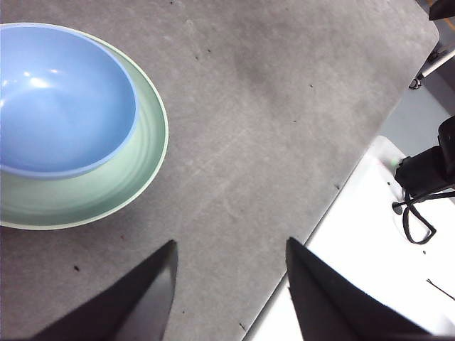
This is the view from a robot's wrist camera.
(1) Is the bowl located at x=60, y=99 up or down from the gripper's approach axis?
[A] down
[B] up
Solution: B
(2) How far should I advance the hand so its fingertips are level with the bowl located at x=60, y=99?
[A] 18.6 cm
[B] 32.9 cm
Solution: A
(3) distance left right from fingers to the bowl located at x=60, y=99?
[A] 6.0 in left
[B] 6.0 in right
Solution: A
